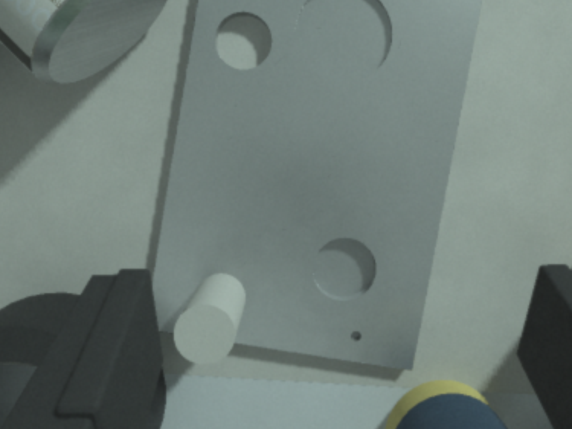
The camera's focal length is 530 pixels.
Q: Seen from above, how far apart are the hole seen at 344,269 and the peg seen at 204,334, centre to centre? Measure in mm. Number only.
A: 63
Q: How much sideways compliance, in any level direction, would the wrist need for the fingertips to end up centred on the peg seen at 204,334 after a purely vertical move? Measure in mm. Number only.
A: 64
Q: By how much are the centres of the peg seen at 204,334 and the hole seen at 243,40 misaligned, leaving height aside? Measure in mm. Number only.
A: 126
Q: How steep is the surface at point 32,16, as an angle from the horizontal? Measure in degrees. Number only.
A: 24
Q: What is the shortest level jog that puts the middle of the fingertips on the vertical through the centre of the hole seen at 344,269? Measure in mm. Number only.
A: 37
